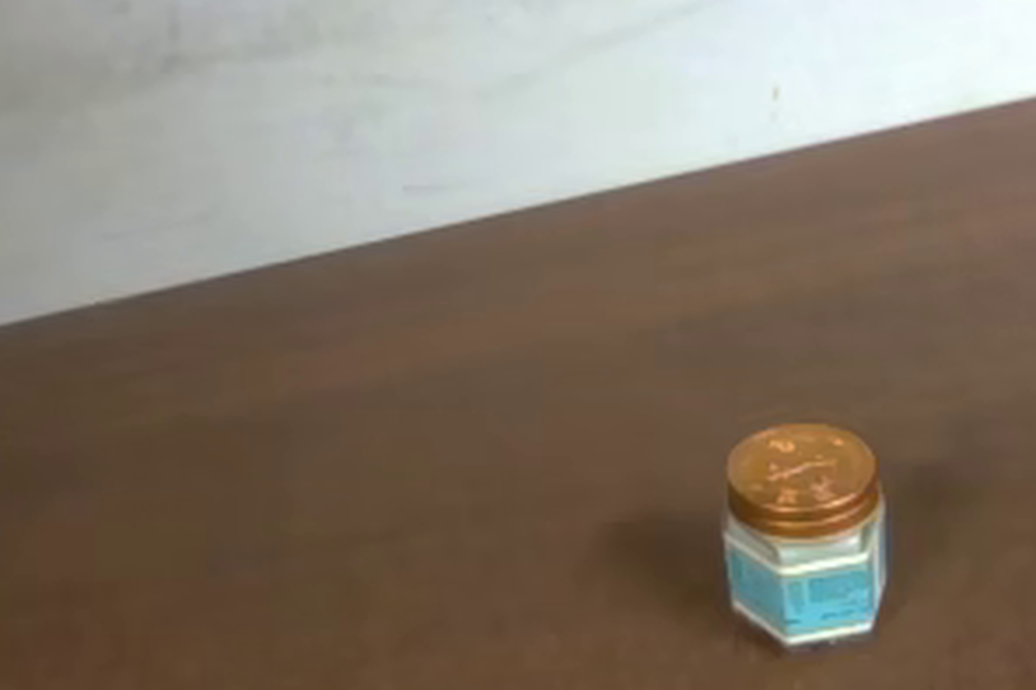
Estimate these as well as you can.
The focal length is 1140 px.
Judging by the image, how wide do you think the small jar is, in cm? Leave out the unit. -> 4.1
